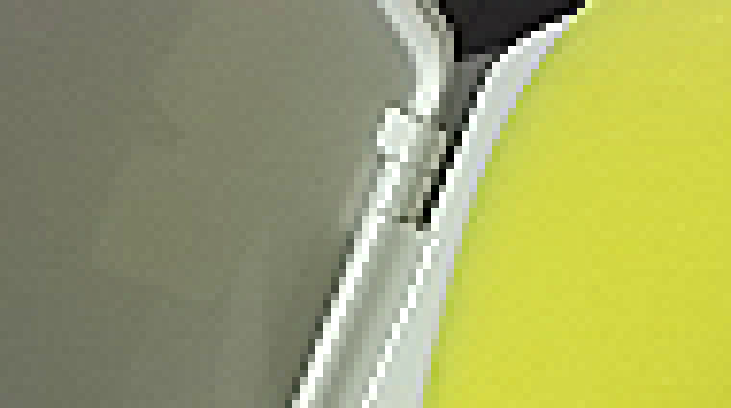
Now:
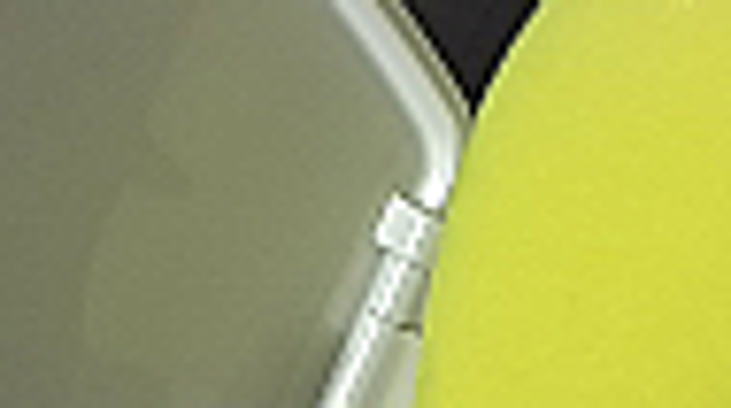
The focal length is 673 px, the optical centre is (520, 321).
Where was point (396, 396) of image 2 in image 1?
[397, 281]
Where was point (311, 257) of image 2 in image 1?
[322, 164]
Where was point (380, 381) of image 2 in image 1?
[384, 268]
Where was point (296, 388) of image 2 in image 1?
[314, 280]
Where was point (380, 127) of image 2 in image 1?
[375, 48]
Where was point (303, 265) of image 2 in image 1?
[315, 171]
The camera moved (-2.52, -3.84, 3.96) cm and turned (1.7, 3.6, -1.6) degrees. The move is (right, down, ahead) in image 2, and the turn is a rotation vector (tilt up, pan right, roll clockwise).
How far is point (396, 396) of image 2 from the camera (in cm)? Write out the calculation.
Match in image 1: (397, 281)
Lens distortion: small
Without the rotation = (397, 281) rotated by (-1.7, -3.6, 1.6) degrees = (354, 297)
Parallax in y = 297 − 396 = -99 px
Pixels from centre = 297 − 321 = -24 px
Depth = (focal length × move down − pixels from centre × move ahead) ÷ parallax = (673 × (-3.84) − (-24) × 3.96) ÷ (-99) = (-2584.32 − (-95.04)) ÷ (-99) = -2489.28 ÷ (-99) = 25.1 cm
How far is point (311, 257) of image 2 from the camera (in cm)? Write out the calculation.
Match in image 1: (322, 164)
Lens distortion: small
Without the rotation = (322, 164) rotated by (-1.7, -3.6, 1.6) degrees = (281, 176)
Parallax in y = 176 − 257 = -81 px
Pixels from centre = 176 − 321 = -145 px
Depth = (focal length × move down − pixels from centre × move ahead) ÷ parallax = (673 × (-3.84) − (-145) × 3.96) ÷ (-81) = (-2584.32 − (-574.2)) ÷ (-81) = -2010.12 ÷ (-81) = 24.8 cm
